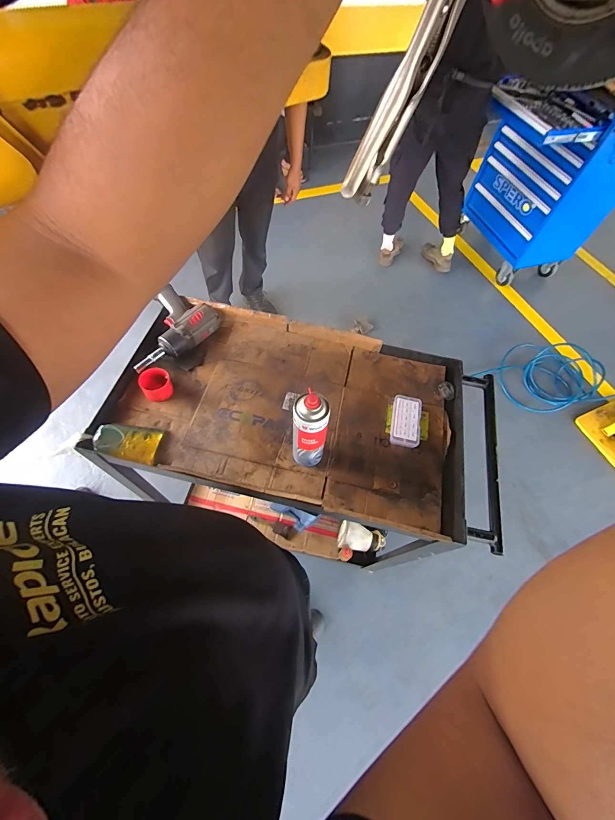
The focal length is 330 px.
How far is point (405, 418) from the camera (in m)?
0.781
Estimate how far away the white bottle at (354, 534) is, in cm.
131.6
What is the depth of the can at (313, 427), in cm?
64.9
